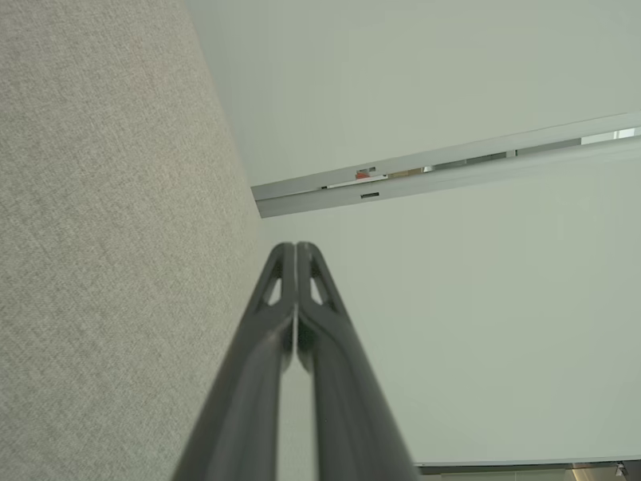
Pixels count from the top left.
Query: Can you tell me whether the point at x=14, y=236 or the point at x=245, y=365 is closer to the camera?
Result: point at x=245, y=365
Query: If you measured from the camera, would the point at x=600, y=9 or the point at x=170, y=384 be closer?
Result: point at x=170, y=384
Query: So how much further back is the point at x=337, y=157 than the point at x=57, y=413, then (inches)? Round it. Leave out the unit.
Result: 22
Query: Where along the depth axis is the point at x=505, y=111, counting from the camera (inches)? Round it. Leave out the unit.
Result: 26
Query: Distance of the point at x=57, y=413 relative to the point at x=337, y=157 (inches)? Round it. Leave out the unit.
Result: 25
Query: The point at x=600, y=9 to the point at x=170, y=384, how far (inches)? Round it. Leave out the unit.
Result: 29
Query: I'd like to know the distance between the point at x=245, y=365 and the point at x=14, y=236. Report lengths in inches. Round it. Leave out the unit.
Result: 5
